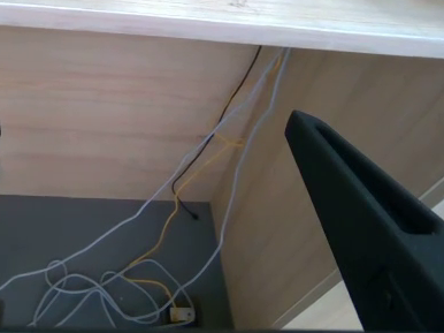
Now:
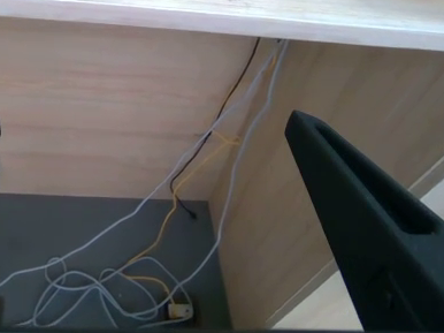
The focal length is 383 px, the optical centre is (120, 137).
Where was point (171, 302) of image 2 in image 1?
[173, 305]
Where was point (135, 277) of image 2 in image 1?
[136, 280]
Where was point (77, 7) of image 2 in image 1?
[76, 15]
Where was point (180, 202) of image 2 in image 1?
[181, 203]
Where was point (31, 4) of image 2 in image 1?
[28, 12]
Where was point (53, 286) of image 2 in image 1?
[53, 289]
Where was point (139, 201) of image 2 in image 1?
[141, 202]
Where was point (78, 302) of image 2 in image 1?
[79, 305]
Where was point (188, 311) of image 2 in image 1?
[189, 315]
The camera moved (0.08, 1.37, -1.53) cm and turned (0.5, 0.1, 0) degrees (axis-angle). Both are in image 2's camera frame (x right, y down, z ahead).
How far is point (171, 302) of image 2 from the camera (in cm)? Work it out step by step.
In image 1: (173, 305)
Lens distortion: small
Corrected for the turn = (173, 305) rotated by (-0.5, -0.1, 0) degrees = (173, 309)
Shift in y = 309 - 302 = 7 px, too small to triangulate
Depth by eye ≈ 106.7 cm
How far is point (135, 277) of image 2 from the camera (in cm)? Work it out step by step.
In image 1: (136, 280)
Lens distortion: small
Corrected for the turn = (136, 280) rotated by (-0.5, -0.1, 0) degrees = (135, 284)
Shift in y = 284 - 277 = 7 px, too small to triangulate
Depth by eye ≈ 110.0 cm
